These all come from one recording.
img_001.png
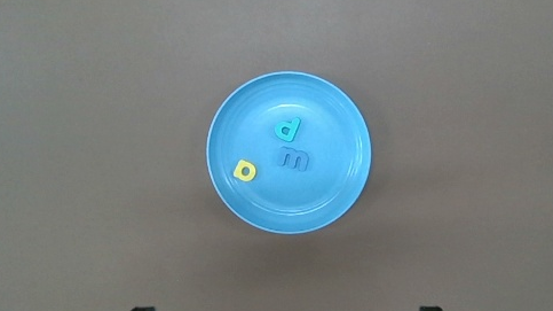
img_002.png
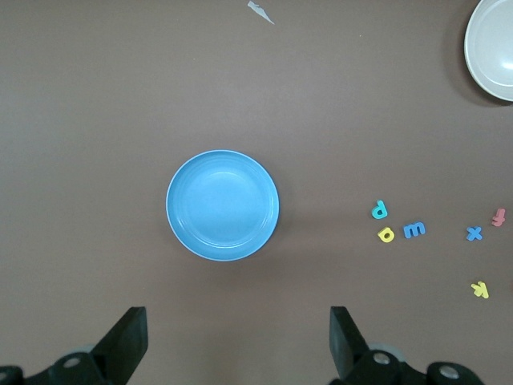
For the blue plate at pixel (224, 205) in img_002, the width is 19.8 cm.
